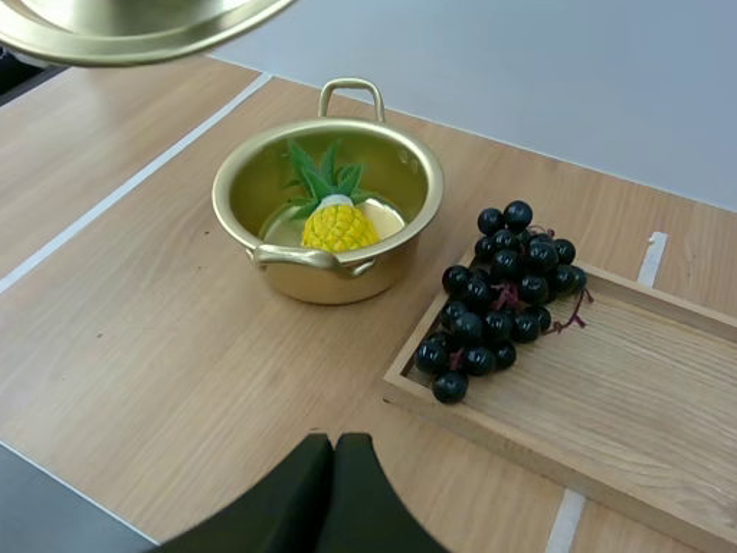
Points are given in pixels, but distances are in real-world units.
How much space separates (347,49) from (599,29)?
0.25 metres

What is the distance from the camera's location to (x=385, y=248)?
36.2 centimetres

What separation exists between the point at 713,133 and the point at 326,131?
31.4cm

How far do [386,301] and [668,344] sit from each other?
202 mm

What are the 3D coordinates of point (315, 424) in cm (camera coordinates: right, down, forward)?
(-3.3, 9.5, 35.6)

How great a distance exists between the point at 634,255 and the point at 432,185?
0.18 m

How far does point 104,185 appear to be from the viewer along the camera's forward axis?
53.1 centimetres

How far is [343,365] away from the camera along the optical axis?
15.16 inches

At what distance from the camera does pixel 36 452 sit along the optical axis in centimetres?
35.3

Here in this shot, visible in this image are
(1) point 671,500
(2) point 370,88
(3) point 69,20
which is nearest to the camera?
(3) point 69,20

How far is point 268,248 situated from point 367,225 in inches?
3.84

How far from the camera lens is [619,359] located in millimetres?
365

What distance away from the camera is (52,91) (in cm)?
64.7

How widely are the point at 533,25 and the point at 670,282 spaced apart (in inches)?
9.34

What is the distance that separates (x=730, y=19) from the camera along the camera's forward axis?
38.4 centimetres

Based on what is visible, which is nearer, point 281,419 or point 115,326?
point 281,419

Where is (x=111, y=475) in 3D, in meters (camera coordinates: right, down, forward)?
(-0.155, 0.121, 0.339)

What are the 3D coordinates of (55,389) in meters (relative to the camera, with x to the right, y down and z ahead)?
(-0.211, 0.077, 0.383)

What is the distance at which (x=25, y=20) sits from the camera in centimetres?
20.2

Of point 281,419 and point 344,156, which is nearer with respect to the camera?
point 281,419

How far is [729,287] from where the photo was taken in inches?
16.29

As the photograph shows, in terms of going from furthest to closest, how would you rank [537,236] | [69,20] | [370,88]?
[370,88]
[537,236]
[69,20]
